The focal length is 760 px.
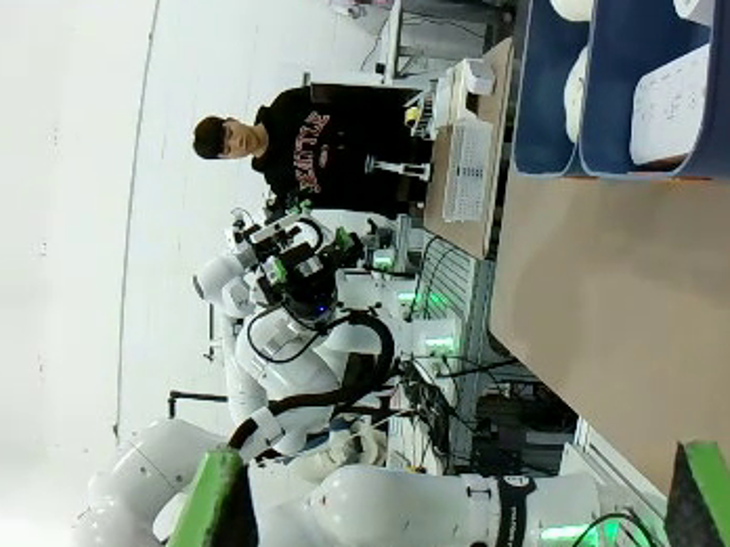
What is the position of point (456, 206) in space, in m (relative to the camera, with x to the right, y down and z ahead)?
(0.272, -0.201, 2.258)

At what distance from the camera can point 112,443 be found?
476.5 centimetres

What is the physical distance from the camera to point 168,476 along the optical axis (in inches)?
38.93

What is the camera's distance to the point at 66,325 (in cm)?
466.9

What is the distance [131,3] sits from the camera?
4.938m

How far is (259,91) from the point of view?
17.396 feet

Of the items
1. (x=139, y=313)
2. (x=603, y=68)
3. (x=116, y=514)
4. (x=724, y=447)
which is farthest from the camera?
(x=139, y=313)

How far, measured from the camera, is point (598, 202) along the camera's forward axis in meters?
0.766

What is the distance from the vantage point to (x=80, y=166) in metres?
4.776

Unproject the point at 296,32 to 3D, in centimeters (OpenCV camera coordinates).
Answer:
(-52.2, -177.2, 541.6)

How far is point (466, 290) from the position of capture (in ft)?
7.043

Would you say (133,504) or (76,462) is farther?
(76,462)

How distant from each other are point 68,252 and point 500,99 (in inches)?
140.13

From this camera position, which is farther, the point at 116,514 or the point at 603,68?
the point at 116,514

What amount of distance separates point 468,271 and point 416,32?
12.500ft

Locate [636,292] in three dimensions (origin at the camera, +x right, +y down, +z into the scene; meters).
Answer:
(0.244, 0.018, 0.655)

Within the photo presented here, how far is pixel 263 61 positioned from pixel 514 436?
3.666 meters

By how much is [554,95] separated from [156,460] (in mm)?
698

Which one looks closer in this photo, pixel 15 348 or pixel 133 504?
pixel 133 504

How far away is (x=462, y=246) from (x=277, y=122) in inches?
46.86

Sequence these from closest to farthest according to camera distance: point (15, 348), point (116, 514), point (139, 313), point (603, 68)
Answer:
1. point (603, 68)
2. point (116, 514)
3. point (15, 348)
4. point (139, 313)

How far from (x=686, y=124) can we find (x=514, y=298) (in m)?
0.619

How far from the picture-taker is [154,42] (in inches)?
198.26
